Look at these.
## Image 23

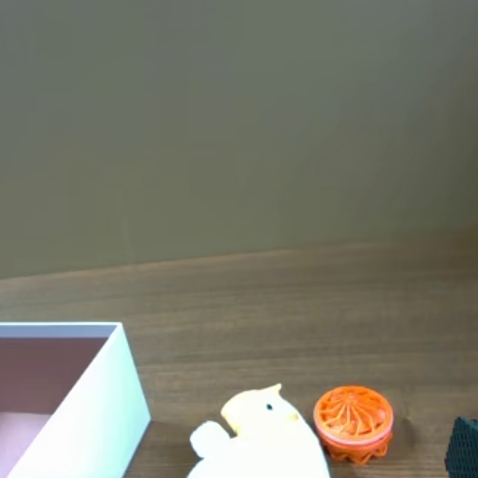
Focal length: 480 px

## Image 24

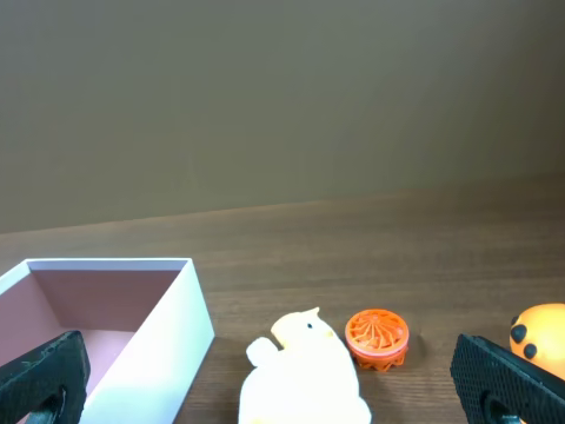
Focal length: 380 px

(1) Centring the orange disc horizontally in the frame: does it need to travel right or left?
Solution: left
